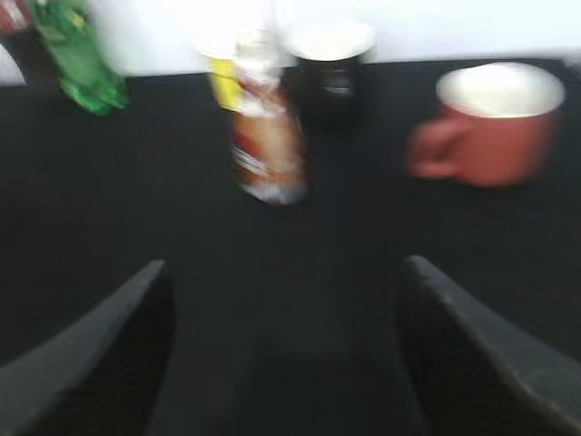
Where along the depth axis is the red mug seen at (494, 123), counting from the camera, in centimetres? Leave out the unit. 30.3
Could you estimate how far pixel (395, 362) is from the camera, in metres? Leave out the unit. 0.264
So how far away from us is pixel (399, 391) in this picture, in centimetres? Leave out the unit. 25.3
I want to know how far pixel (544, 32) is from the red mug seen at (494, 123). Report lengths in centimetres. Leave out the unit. 25.0
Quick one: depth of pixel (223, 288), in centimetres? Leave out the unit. 32.0
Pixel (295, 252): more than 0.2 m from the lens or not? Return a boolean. true
